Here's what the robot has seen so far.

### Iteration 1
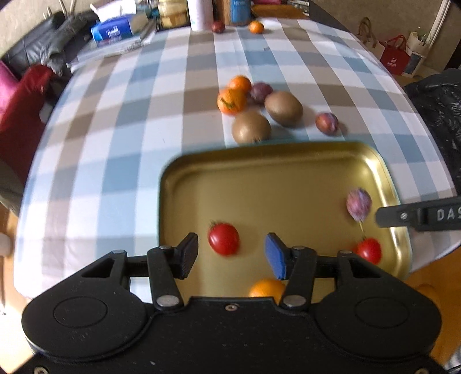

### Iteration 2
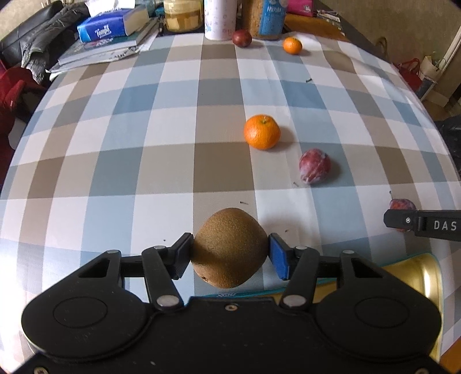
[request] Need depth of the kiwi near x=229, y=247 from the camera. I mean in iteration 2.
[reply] 13 centimetres
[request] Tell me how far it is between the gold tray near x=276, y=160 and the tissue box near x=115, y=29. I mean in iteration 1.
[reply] 62 centimetres
